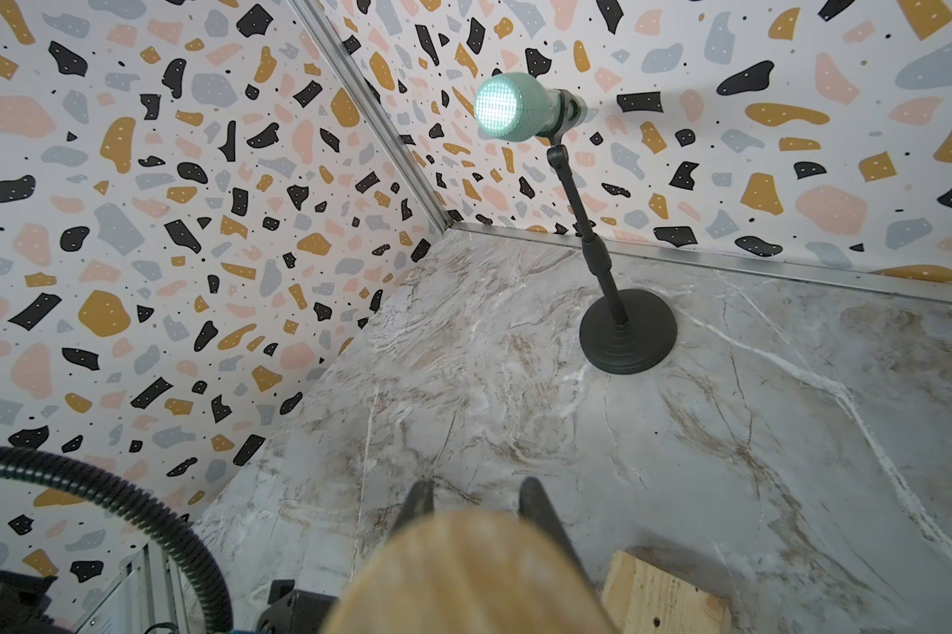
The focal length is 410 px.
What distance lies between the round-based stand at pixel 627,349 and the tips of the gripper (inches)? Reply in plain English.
The gap between the jaw tips and the round-based stand at pixel 627,349 is about 16.6 inches.

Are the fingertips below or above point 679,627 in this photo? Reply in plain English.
In the photo, the fingertips are above point 679,627.

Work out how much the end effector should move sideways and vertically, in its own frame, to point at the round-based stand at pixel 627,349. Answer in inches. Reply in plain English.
The sideways and vertical offset from the gripper's axis to the round-based stand at pixel 627,349 is 6.8 inches to the right and 8.0 inches down.

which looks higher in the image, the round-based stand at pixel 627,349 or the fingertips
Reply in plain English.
The round-based stand at pixel 627,349 is higher in the image.

